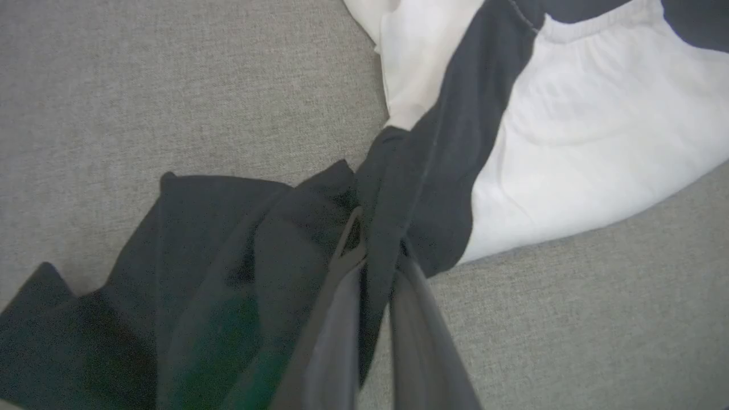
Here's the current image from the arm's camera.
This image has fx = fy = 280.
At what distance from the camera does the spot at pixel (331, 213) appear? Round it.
That's 14 centimeters.
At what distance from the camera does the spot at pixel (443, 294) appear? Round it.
That's 14 centimeters.
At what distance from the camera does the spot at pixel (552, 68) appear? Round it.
That's 16 centimeters.
